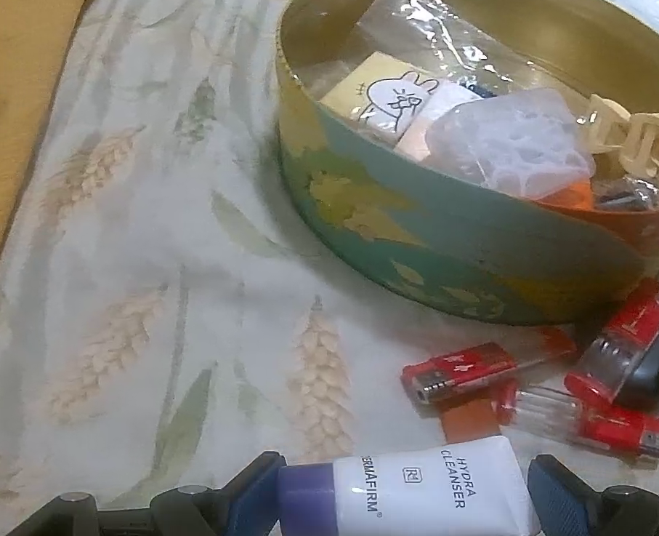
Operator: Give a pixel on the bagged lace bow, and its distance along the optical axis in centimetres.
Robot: Bagged lace bow not found.
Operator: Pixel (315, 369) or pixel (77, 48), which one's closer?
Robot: Pixel (315, 369).
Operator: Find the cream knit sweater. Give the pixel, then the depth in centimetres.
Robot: Not in frame.
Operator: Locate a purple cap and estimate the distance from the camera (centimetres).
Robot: (309, 505), 12.8 cm
